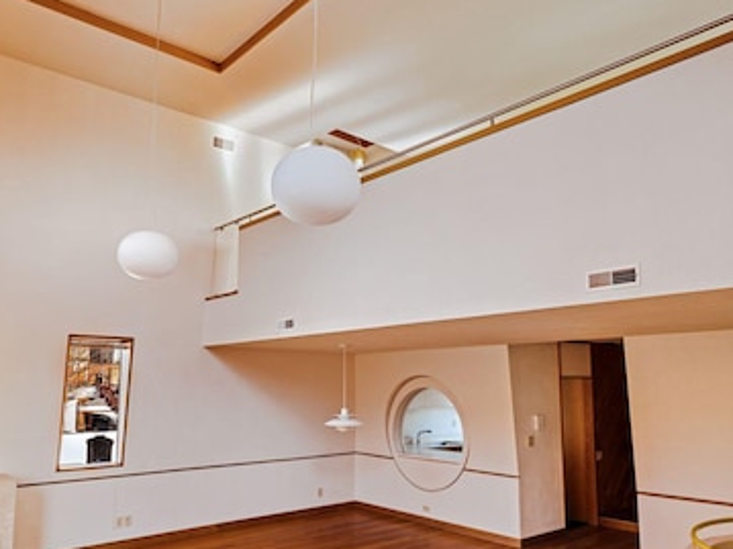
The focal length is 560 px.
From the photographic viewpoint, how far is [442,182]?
4.56m

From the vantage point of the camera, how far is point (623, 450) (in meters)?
7.98

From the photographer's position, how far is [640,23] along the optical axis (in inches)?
245

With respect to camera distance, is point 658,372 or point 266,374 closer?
point 658,372

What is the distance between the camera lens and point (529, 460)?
6.93m

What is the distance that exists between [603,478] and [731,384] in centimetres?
307

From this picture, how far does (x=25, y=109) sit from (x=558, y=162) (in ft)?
19.6

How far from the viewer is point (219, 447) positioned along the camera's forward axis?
292 inches

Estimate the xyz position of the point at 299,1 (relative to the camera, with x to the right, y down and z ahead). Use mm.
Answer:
(-669, -2657, 5763)

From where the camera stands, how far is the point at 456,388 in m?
7.55

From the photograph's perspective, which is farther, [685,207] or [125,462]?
[125,462]

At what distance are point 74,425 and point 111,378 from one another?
68 cm

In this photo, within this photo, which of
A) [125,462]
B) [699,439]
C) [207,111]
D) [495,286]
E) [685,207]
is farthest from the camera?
[207,111]

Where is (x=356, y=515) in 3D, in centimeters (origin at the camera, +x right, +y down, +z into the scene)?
(-16, 365, 820)

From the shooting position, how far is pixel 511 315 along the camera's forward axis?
4061 millimetres

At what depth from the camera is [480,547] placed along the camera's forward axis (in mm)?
6517

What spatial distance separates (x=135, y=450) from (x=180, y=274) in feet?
7.61

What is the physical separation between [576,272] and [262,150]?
20.5 ft

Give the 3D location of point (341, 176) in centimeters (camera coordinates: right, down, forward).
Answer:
(-10, -40, 238)

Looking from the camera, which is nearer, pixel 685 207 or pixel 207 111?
pixel 685 207

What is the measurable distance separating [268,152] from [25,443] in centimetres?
523

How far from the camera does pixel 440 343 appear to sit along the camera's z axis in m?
6.82

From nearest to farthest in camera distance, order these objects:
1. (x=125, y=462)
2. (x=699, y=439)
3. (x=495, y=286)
(x=495, y=286) → (x=699, y=439) → (x=125, y=462)
